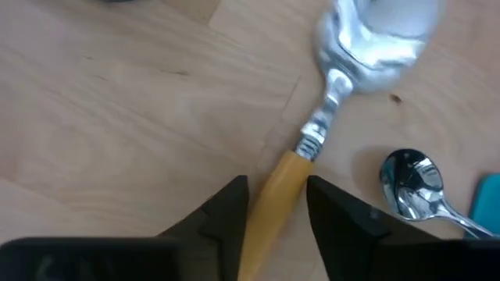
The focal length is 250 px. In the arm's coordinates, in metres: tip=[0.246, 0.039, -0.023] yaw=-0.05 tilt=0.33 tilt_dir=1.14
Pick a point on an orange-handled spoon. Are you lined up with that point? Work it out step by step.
Orange-handled spoon: at (311, 142)
Where the gripper would land: (276, 185)
Offset right in the image ≈ 0.012 m
Offset up in the image ≈ 0.019 m
Image right, in the arm's axes = (cos(yaw), sin(yaw)) = (cos(-0.05), sin(-0.05)) = (0.999, -0.050)
Image up, in the arm's axes = (-sin(yaw), cos(yaw)) = (0.050, 0.999)
Move = offset right · image right + offset up · image up = 0.012 · (0.999, -0.050) + 0.019 · (0.050, 0.999) = (0.013, 0.018) m
New position = tip + move = (0.246, 0.039) + (0.013, 0.018) = (0.259, 0.057) m
Distance to move = √(0.013² + 0.018²) = 0.022 m
Lined up (within 0.02 m)? 0.022 ≥ 0.02, so no
